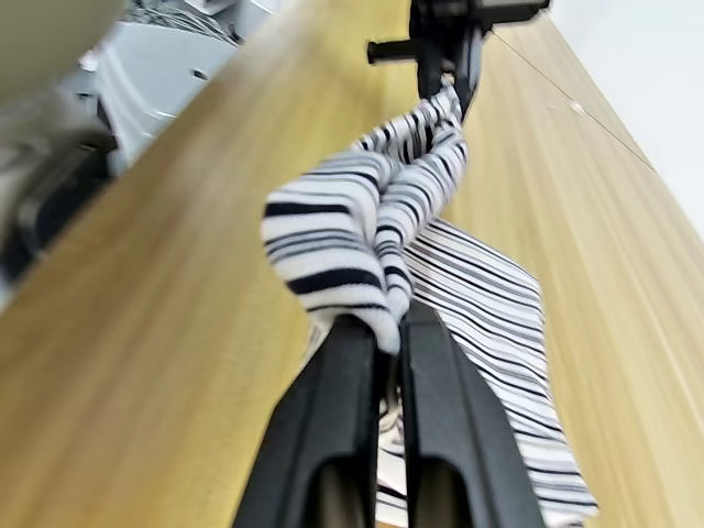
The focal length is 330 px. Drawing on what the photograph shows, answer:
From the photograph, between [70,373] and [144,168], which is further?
[144,168]

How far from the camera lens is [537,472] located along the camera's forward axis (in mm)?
220

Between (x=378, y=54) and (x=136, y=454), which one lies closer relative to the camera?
(x=136, y=454)

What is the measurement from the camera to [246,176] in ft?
0.782

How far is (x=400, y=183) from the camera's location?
111 millimetres

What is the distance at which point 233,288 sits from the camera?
190 millimetres

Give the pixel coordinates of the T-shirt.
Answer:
(364, 230)

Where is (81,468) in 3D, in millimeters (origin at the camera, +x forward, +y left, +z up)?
(123, 103, -69)

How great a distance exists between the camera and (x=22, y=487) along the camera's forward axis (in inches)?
4.42

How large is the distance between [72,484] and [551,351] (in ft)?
1.071

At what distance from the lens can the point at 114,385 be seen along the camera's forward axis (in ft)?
0.463

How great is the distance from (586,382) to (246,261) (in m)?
0.311

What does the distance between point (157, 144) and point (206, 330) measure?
0.132 m

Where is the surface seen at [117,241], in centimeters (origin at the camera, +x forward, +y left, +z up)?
(17.2, 12.3, 2.1)

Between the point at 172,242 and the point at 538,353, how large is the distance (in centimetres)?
28.6

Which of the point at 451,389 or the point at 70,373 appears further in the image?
the point at 70,373

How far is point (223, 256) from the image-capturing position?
19.7 cm

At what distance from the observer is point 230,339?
0.575 ft
